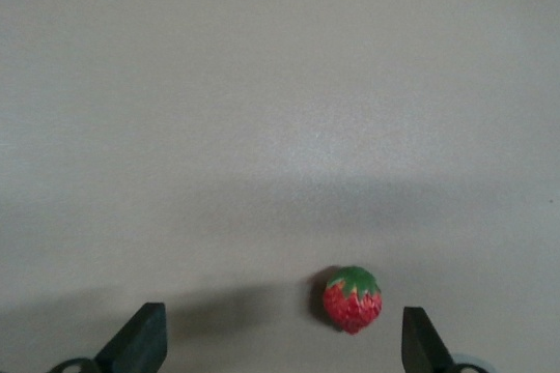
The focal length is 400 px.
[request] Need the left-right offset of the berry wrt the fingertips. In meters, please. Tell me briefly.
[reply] Probably 0.033 metres right.
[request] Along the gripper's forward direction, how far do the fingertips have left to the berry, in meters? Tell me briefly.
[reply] Looks like 0.042 metres.
